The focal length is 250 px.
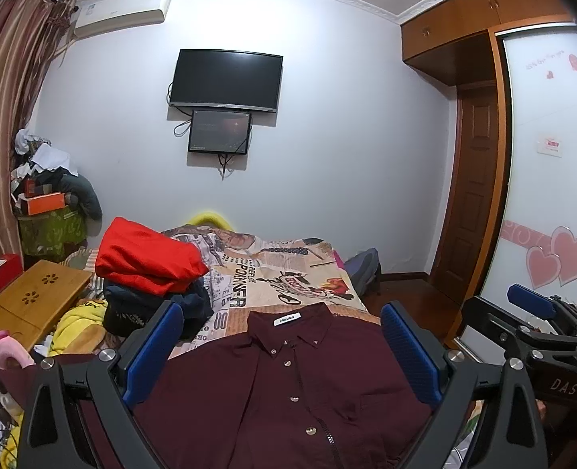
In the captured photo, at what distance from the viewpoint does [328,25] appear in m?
1.42

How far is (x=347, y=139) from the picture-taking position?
1738 millimetres

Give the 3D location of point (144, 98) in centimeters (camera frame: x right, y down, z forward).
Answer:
(-97.9, -93.5, 129.6)

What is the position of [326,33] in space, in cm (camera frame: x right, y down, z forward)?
(30.4, -155.8, 143.6)

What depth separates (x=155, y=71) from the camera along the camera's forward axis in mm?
1251

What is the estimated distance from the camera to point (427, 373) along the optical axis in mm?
68

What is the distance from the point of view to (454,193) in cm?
195.6

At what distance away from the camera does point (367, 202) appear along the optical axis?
1932mm

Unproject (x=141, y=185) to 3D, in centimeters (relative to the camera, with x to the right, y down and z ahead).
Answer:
(-101.7, -34.1, 146.9)

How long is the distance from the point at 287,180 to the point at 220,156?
19.60 inches

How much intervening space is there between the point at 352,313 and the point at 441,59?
2.07 metres

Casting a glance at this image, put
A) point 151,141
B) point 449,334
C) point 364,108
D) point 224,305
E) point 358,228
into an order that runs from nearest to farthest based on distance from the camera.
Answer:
point 224,305 → point 449,334 → point 151,141 → point 364,108 → point 358,228

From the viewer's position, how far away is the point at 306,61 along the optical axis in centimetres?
148.5

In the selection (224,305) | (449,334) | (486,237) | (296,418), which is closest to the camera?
(296,418)

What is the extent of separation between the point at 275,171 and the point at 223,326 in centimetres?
131.8

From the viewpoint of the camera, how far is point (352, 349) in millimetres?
439

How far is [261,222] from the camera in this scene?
1.77m

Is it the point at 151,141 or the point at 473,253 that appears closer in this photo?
the point at 151,141

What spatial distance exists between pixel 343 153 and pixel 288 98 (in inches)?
22.87

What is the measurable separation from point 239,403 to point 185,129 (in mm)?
1614

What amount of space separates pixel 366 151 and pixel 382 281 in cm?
118.3

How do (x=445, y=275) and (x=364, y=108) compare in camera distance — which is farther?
(x=445, y=275)

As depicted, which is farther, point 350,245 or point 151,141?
point 350,245
